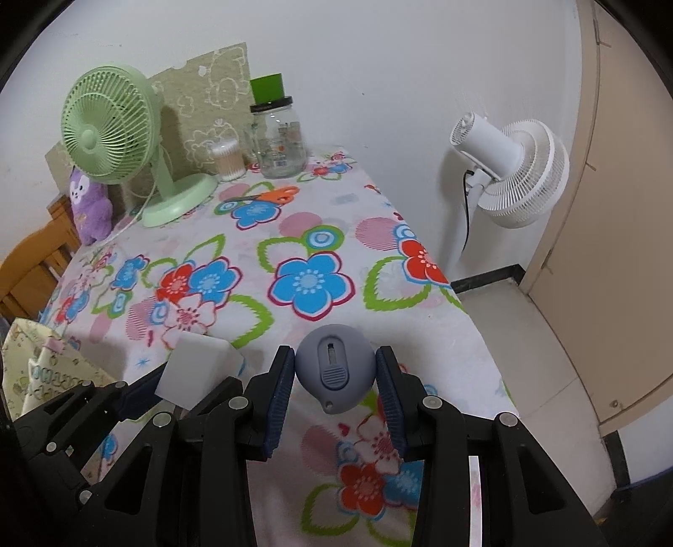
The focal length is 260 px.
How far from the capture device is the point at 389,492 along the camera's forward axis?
12.0 centimetres

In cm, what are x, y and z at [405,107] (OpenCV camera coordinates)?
(16.3, -41.5, 47.3)

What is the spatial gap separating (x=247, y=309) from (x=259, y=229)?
12.6 cm

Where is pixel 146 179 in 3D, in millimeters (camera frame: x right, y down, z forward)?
(-440, -254, 450)

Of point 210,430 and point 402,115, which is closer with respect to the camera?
point 210,430

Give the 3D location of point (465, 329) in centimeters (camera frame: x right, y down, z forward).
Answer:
(10.7, 3.4, 19.2)

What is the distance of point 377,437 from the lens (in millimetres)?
146

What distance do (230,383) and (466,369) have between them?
16.1 centimetres

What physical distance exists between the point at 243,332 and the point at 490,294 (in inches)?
46.89

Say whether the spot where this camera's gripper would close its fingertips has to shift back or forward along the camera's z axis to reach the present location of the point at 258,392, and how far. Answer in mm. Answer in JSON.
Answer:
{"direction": "back", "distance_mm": 45}

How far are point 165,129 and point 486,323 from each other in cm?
127.7

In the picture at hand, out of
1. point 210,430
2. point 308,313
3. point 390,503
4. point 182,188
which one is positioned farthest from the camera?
point 182,188

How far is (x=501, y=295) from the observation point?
106.3cm

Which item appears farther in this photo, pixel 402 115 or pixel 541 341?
pixel 541 341

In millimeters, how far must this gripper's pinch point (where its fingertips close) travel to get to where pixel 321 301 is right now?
101

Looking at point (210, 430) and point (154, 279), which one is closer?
point (210, 430)

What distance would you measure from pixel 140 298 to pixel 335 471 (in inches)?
11.31

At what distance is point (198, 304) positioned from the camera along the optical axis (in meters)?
0.239

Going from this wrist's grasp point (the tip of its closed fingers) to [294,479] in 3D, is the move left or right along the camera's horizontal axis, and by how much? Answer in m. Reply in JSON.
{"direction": "left", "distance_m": 0.026}

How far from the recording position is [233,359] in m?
0.136

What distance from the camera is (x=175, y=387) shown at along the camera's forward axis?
116 mm

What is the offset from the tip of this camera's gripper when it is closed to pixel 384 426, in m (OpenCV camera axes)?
(0.032, 0.054, 0.021)

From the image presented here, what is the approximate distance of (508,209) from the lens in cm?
43.4

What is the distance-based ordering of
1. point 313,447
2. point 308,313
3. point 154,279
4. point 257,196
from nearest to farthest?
point 313,447 < point 308,313 < point 154,279 < point 257,196

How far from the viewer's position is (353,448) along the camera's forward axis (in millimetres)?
143

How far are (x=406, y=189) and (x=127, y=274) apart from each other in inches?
25.92

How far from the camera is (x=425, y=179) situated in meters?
0.628
